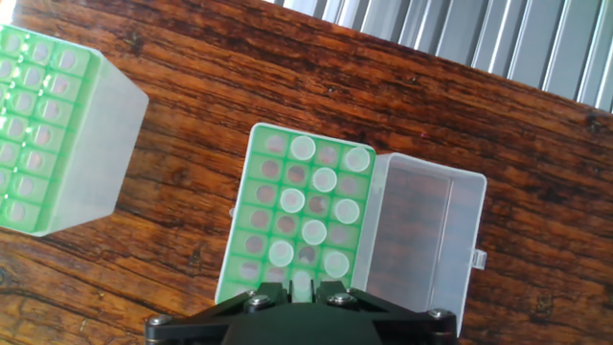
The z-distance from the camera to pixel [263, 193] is 28 centimeters.
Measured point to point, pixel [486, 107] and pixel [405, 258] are 17 centimeters apart.
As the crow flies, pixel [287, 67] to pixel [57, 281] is 29 centimeters.
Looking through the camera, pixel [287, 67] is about 42 centimeters away.
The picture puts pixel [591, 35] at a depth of 45 centimeters.
